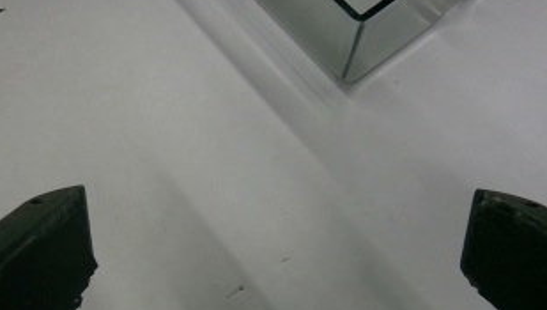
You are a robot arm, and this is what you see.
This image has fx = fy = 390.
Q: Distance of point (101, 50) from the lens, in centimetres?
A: ~15.4 cm
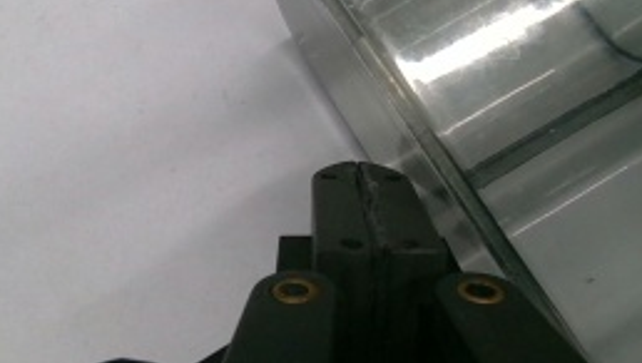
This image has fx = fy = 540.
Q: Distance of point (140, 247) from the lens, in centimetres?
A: ~12.6 cm
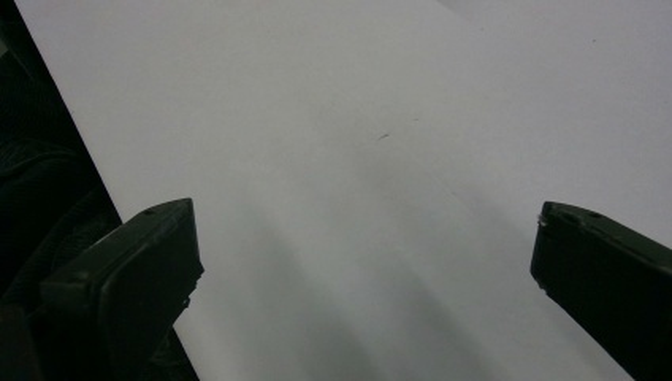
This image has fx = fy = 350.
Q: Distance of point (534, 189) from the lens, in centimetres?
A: ~15.0 cm
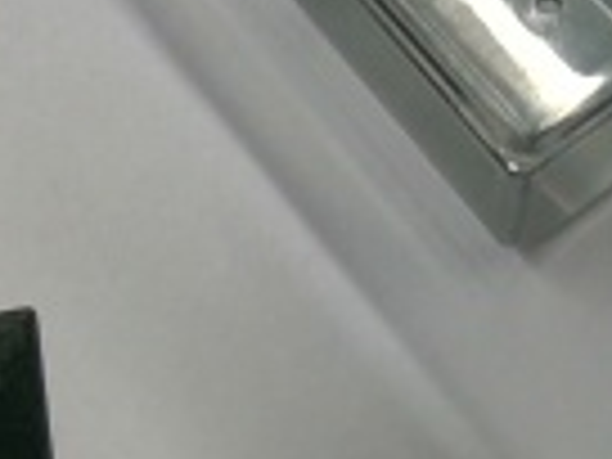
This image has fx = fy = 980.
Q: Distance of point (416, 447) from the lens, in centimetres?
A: ~15.9 cm
